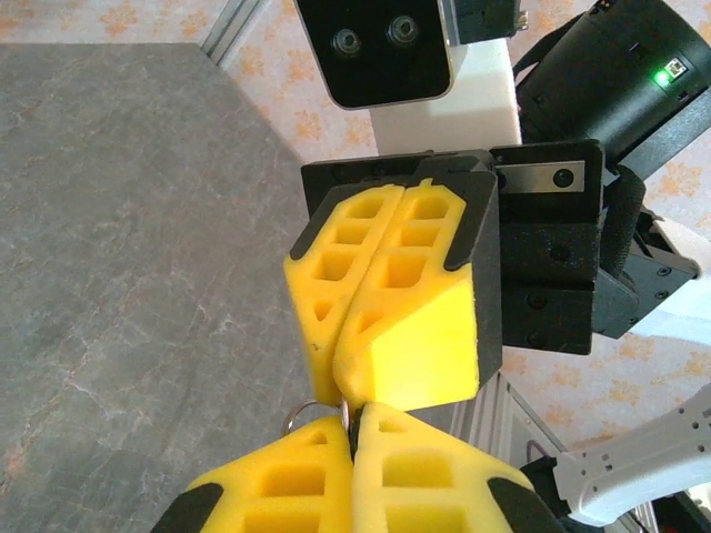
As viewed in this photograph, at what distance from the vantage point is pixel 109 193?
17.46 inches

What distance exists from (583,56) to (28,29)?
551 mm

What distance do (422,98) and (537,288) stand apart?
2.82 inches

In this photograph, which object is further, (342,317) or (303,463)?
(342,317)

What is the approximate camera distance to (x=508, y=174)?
142mm

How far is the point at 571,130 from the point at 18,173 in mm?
443

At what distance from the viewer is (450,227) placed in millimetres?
107

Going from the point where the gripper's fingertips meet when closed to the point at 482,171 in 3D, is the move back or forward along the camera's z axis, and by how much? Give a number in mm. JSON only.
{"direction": "forward", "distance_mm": 29}

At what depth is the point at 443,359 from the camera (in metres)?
0.098

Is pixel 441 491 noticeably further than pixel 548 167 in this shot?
No

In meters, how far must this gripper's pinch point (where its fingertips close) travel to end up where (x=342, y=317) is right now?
0.024

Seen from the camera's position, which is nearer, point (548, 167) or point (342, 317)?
point (342, 317)

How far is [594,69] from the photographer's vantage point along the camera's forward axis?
0.173m

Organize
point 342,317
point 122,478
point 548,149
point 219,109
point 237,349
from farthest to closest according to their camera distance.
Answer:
point 219,109
point 237,349
point 122,478
point 548,149
point 342,317

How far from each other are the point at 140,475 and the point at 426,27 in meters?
0.356

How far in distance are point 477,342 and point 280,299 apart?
447 mm

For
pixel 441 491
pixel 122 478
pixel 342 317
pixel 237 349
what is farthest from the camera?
pixel 237 349

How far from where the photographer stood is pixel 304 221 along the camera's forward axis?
2.147 ft

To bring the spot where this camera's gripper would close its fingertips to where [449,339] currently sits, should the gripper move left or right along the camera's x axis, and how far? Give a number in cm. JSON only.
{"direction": "right", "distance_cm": 2.1}

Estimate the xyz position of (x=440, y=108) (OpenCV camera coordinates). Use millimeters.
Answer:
(31, -54, 148)

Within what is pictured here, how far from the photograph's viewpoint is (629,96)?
17.0cm

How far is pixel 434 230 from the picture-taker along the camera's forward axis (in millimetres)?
108

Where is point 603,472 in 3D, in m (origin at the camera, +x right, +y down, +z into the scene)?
(0.257, 0.207, 0.438)

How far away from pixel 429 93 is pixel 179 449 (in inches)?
13.58

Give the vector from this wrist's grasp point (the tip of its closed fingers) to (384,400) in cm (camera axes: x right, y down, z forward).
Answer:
(0.6, -0.6, 0.1)

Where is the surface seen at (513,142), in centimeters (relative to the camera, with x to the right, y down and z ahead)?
(5.6, -4.2, 14.8)

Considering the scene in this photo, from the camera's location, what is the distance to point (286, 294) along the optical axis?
543 millimetres
